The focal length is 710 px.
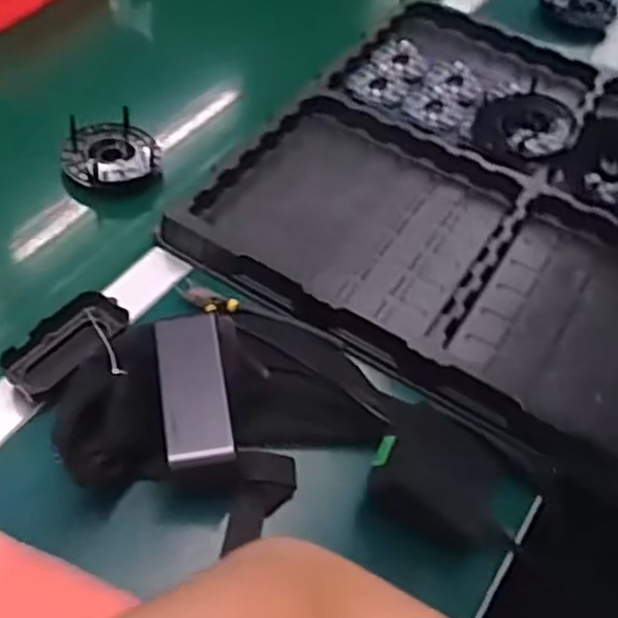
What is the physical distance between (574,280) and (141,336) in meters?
0.424

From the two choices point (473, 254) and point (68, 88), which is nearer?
point (473, 254)

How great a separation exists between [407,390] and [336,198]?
22.8 centimetres

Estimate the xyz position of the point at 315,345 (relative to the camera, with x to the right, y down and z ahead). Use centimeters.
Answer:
(0.1, 3.3, 61.6)

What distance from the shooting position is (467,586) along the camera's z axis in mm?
511

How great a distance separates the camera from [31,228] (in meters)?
1.078

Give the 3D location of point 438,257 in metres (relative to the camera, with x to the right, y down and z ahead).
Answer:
(0.117, -0.045, 0.716)

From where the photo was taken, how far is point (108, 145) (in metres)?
0.718

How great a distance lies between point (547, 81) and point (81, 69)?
0.633 m

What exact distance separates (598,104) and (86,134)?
1.912 ft

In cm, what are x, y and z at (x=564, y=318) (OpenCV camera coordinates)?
(22.3, 1.3, 68.7)

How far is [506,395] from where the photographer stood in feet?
1.923

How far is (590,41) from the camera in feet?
3.555

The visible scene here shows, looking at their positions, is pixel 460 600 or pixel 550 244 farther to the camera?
pixel 550 244

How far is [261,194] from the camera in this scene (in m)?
0.717

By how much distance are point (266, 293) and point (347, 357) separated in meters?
0.093

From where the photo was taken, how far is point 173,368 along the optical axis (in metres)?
0.503

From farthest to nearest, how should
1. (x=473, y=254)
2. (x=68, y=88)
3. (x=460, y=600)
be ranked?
(x=68, y=88) → (x=473, y=254) → (x=460, y=600)

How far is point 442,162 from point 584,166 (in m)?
0.145

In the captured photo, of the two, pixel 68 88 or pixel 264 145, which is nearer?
pixel 264 145

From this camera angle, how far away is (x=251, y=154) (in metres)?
0.740

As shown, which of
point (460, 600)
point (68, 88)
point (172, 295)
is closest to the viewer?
point (460, 600)

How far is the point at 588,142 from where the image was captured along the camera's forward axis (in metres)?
0.823
